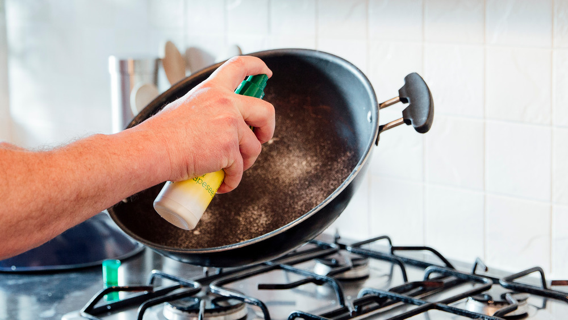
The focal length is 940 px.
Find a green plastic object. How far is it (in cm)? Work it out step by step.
Pixel: (111, 277)
Edges: (111, 260), (111, 300)
Apparent size = 300 − 260 = 40 px
Real size ≈ 5.6 cm
Distance from the camera = focal length × real size / apparent size = 940 × 5.6 / 40 = 131.6 cm
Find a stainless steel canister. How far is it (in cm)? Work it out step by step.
Pixel: (127, 83)
Edges: (112, 131), (138, 58)
Apparent size = √((138 − 112)² + (131 − 58)²) = 77 px
Real size ≈ 14.3 cm
Distance from the camera = focal length × real size / apparent size = 940 × 14.3 / 77 = 174.6 cm
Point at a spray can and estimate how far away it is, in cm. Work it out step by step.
Pixel: (200, 187)
Edges: (172, 223), (264, 74)
Apparent size = √((264 − 172)² + (223 − 74)²) = 175 px
Real size ≈ 19.3 cm
Distance from the camera = focal length × real size / apparent size = 940 × 19.3 / 175 = 103.7 cm
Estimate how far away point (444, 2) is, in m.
1.360
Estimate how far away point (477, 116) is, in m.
1.354
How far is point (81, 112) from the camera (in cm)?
199.3
